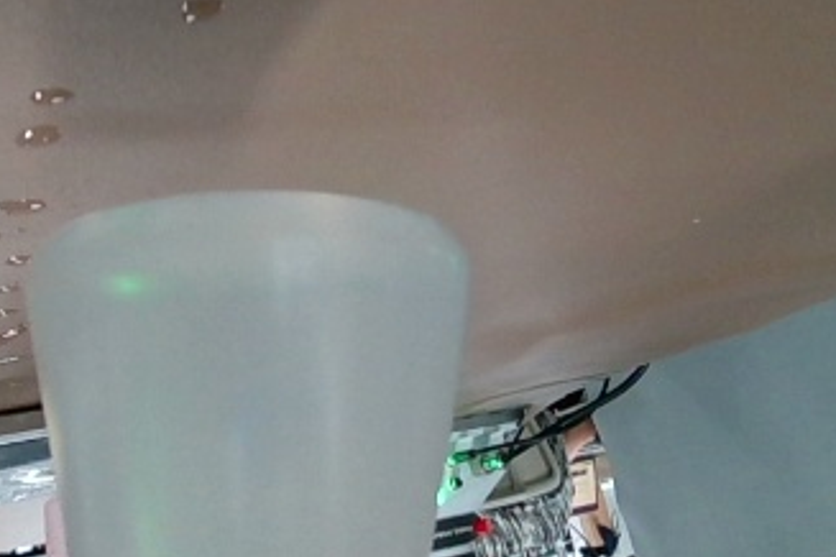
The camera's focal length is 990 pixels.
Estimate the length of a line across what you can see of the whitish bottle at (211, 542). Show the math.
Real size: about 5.1 cm
Endpoints: (67, 542), (430, 542)
Size in the image = 430 - 67 = 363 px
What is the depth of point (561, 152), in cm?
37.9
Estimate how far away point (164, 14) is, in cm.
22.6
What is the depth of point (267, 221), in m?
0.127
